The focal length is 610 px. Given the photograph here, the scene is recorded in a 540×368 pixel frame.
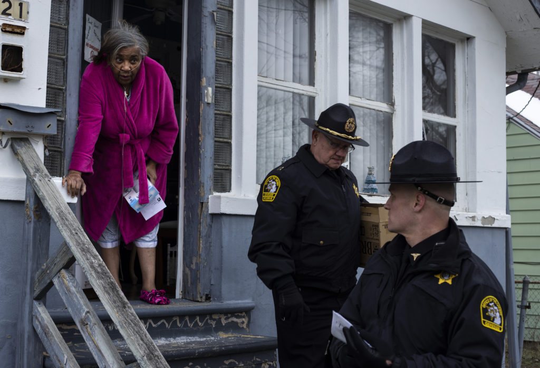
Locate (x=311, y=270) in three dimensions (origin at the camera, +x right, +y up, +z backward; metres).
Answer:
(0.23, -0.48, -3.40)

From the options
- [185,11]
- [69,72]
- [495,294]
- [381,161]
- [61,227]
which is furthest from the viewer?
[381,161]

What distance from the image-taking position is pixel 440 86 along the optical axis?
21.4 feet

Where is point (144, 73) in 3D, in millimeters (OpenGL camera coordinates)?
(-856, 756, -4148)

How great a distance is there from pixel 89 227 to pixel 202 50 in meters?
1.51

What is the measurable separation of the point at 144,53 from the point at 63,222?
145 centimetres

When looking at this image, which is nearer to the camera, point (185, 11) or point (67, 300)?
point (67, 300)

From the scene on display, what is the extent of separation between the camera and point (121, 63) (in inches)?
155

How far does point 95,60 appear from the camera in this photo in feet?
13.2

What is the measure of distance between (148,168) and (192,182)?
1.21 ft

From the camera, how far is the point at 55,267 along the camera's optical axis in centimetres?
313

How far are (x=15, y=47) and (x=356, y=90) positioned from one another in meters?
3.23

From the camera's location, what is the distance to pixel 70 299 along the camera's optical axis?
301 cm

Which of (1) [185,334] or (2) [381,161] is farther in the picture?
(2) [381,161]

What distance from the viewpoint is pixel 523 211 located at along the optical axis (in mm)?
10711

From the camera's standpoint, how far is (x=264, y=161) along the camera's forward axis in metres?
4.97

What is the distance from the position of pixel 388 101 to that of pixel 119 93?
9.77 ft

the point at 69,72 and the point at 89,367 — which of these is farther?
the point at 69,72

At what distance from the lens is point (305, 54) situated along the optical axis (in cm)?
536

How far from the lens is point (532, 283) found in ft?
30.1

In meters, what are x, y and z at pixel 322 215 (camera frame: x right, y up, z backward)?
(0.30, -0.18, -3.44)

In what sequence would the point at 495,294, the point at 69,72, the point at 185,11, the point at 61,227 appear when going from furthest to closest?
the point at 185,11, the point at 69,72, the point at 61,227, the point at 495,294

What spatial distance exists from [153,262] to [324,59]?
2.39 m
